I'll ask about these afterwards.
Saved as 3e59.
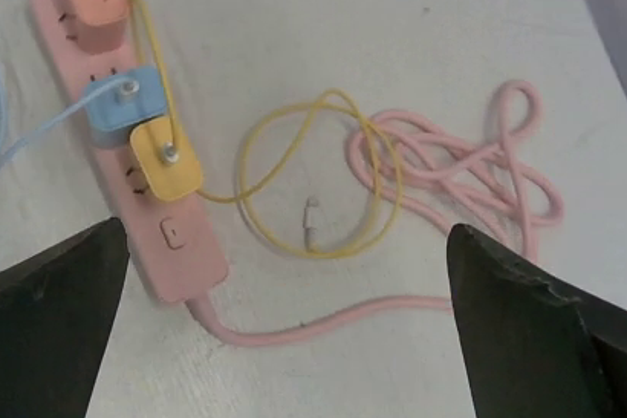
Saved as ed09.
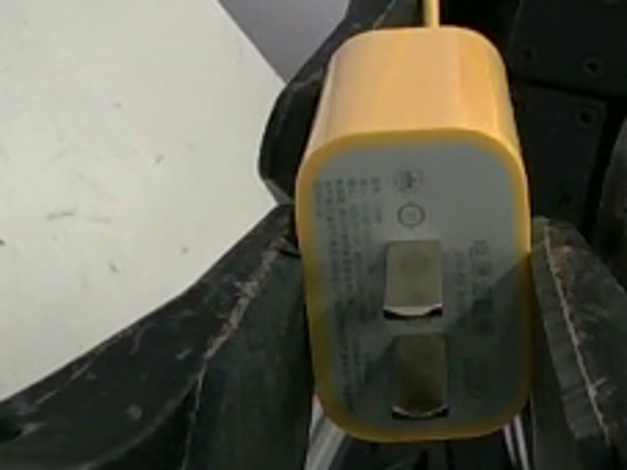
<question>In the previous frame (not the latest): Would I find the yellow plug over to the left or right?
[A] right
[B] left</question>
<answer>B</answer>
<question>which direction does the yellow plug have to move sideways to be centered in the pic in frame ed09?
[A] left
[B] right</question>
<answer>A</answer>
